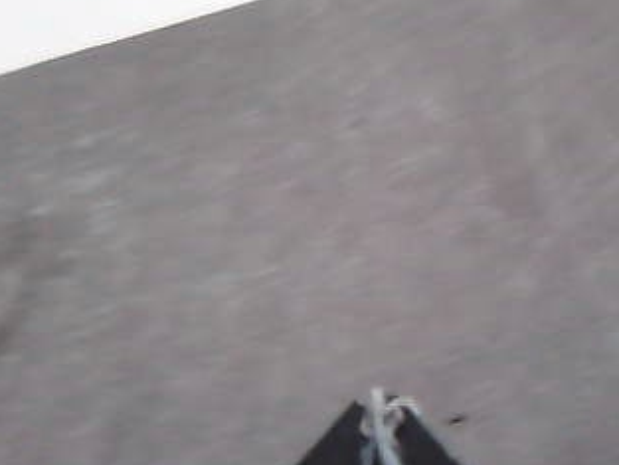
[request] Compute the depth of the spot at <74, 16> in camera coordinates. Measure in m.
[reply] 0.749
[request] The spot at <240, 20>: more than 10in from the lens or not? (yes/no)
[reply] Yes.
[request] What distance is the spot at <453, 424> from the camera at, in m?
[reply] 0.294
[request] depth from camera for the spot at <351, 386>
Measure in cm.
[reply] 32.4
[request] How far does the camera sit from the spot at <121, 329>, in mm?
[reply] 396
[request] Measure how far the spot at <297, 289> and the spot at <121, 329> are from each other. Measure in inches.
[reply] 3.1
